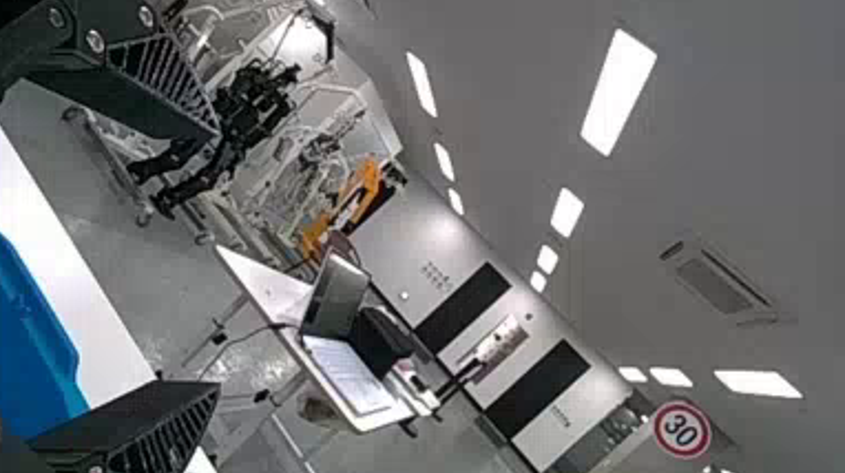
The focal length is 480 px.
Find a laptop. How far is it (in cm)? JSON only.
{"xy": [341, 286], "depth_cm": 132.2}
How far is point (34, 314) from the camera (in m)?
0.291
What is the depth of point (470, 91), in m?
4.865
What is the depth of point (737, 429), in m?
5.948
